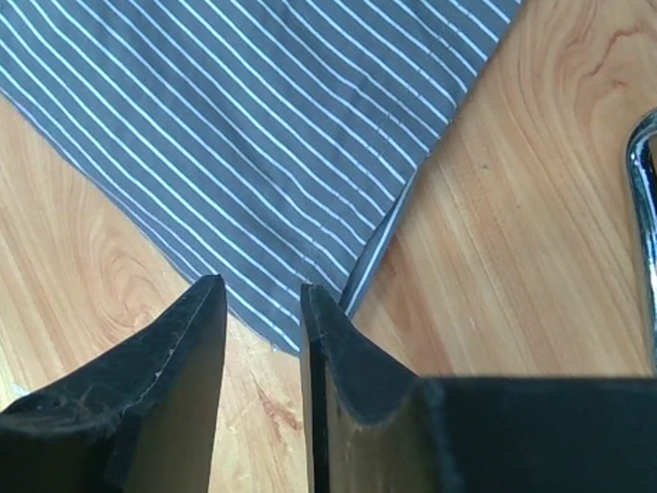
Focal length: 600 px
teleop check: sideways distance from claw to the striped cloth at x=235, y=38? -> 1.2 centimetres to the left
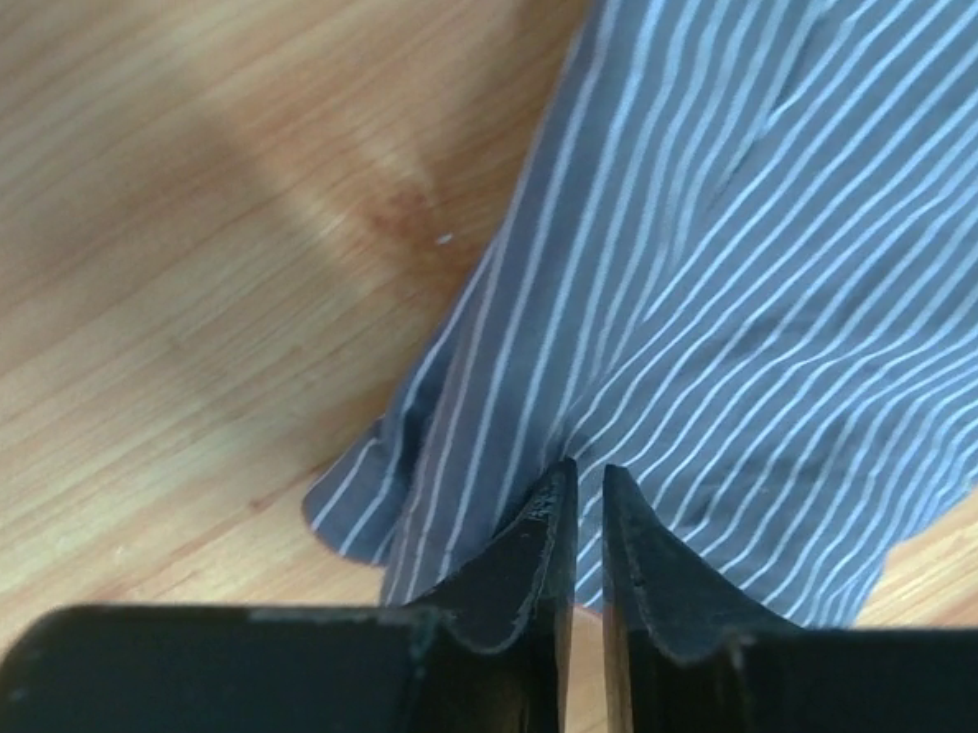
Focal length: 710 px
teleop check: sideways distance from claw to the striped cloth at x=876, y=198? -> 6.1 centimetres to the right
